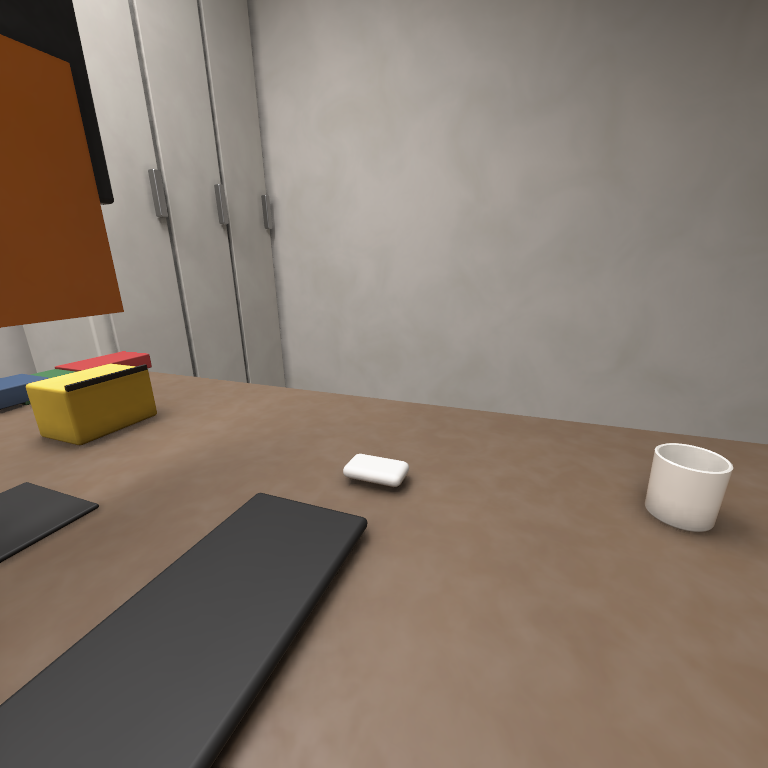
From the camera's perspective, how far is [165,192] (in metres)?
1.831

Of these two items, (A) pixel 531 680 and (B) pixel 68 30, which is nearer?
(A) pixel 531 680

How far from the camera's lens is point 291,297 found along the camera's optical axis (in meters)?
2.655

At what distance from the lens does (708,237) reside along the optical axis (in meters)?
1.756

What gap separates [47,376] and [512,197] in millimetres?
2089

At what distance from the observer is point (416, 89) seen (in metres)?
2.012

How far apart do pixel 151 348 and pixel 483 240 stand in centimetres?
179.0

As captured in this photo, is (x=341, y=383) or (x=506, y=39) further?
(x=341, y=383)

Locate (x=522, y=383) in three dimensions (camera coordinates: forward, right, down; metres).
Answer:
(2.251, 0.814, -0.003)

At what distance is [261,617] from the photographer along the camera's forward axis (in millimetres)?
363

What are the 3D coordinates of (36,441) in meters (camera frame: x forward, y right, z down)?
(0.796, -0.722, 0.119)

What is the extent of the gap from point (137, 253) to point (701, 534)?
210.3 cm

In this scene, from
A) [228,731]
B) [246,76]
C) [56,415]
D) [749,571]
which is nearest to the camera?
[228,731]

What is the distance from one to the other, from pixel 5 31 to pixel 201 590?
0.720 m

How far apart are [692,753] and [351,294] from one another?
7.884ft

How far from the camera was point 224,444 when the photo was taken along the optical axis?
76.8 centimetres

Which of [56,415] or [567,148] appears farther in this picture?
[567,148]

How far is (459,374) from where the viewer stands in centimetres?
237.5

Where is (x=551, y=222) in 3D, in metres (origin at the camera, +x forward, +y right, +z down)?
(1.964, 0.859, -0.828)

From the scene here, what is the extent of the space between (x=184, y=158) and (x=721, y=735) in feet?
8.060

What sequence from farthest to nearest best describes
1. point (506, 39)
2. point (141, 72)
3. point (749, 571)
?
point (506, 39) > point (141, 72) > point (749, 571)

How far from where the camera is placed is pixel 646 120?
67.61 inches

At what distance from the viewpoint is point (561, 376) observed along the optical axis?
7.090 ft
